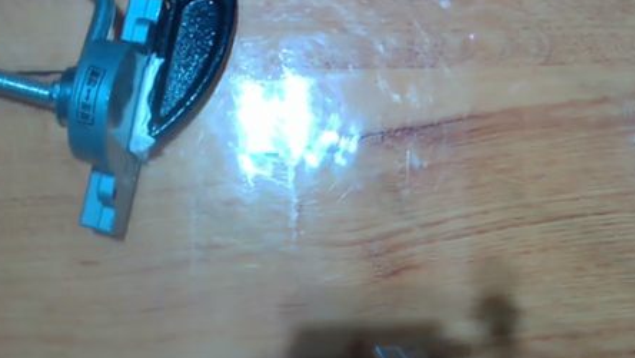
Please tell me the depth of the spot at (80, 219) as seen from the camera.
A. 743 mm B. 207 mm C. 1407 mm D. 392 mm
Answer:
D
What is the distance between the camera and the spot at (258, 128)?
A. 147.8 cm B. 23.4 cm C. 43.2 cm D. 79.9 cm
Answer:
C
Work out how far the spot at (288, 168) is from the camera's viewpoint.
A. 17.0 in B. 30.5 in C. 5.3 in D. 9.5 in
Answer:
A
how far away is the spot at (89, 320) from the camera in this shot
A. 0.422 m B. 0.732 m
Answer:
A
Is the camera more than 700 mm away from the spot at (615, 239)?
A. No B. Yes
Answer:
A
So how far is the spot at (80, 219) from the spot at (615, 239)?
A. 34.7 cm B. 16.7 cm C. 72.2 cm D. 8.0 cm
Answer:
A
